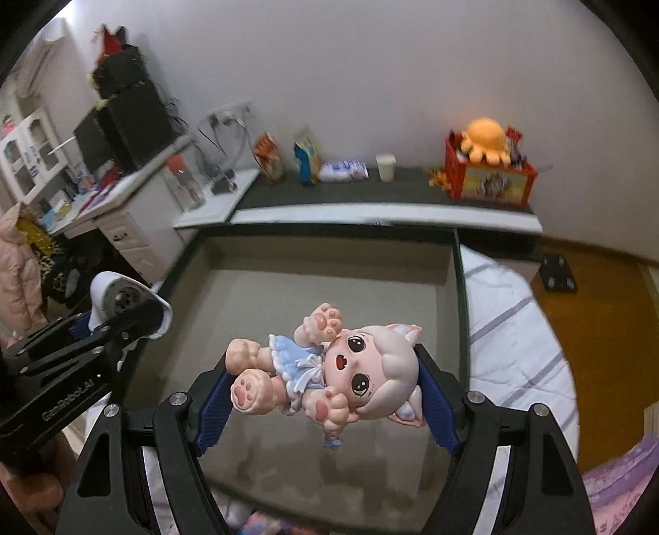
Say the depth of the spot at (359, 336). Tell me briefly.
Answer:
About 9.3 centimetres from the camera.
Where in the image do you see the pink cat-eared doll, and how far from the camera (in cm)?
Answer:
(330, 371), 8.4 centimetres
